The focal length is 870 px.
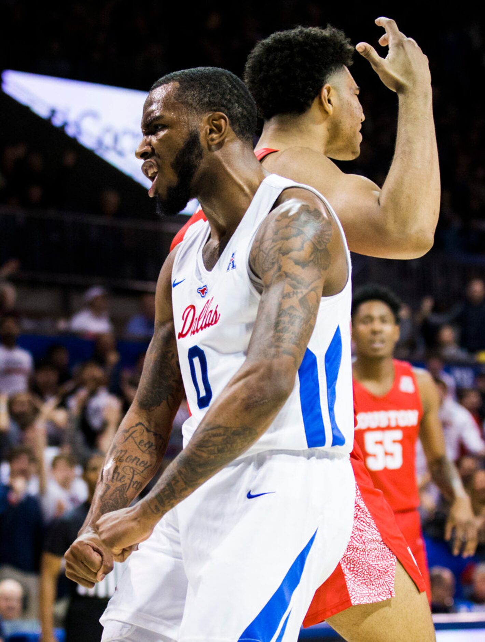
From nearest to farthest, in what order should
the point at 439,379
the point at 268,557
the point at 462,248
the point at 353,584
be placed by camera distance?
the point at 268,557, the point at 353,584, the point at 439,379, the point at 462,248

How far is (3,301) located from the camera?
8.62m

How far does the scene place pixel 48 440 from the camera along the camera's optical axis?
284 inches

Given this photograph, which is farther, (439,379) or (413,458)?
(439,379)

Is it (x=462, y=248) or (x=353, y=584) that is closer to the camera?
(x=353, y=584)

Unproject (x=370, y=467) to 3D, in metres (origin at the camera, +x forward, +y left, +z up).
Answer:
(4.20, -0.61, -0.71)

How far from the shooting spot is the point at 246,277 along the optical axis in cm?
201

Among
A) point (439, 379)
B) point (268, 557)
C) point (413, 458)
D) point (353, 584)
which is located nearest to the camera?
point (268, 557)

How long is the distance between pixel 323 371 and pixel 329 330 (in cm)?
10

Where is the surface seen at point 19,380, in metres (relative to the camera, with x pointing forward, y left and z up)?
(7.86, 2.00, -0.54)

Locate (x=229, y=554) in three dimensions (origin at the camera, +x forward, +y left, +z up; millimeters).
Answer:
(1928, 29, -515)

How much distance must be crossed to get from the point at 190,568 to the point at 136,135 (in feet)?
36.5

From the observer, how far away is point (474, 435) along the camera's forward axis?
8.80 metres

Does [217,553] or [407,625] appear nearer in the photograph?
[217,553]

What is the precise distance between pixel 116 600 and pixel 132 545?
0.34 metres

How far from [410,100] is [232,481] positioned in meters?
1.15

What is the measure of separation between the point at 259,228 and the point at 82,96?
416 inches

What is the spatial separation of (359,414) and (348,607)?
2180 millimetres

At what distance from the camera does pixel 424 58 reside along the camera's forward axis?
249 cm

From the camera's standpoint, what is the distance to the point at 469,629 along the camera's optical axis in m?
4.56

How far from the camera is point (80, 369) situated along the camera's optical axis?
7.89m

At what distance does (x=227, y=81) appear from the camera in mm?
2170

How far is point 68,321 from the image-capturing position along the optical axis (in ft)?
32.9
